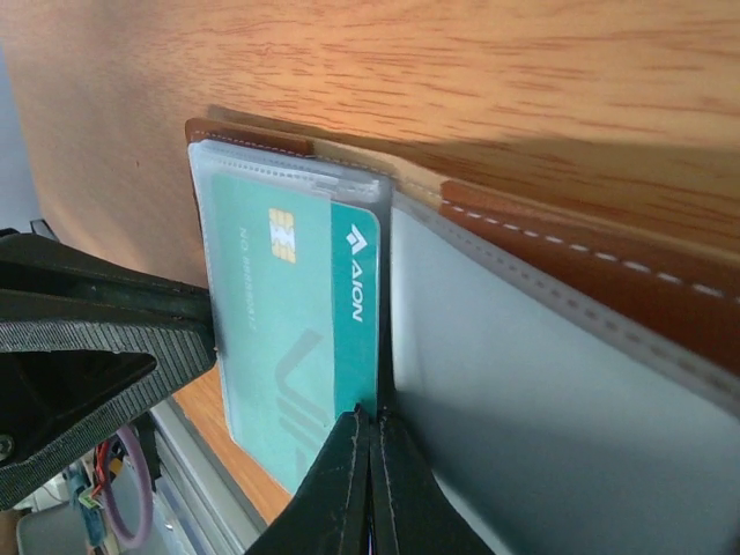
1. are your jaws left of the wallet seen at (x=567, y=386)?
yes
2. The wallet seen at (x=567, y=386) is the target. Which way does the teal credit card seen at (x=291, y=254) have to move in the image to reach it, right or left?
right
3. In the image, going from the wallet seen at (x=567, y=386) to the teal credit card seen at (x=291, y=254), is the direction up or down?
up
